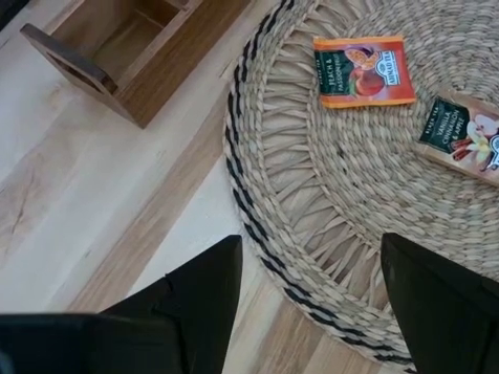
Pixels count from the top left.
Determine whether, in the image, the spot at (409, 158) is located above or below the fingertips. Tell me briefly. In the image, the spot at (409, 158) is above the fingertips.
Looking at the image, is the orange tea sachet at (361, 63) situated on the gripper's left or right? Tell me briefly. I'm going with right.
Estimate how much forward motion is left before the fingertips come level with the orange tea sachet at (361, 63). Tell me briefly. Estimated 19.4 cm.
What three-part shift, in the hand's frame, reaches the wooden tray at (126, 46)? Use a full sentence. The fingertips need to go 13.9 cm left, 7.3 cm up and 20.4 cm forward.
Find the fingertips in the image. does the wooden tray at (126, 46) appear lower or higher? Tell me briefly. The wooden tray at (126, 46) is higher in the image.
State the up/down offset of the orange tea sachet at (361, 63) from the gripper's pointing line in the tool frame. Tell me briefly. You need 5.9 cm up.
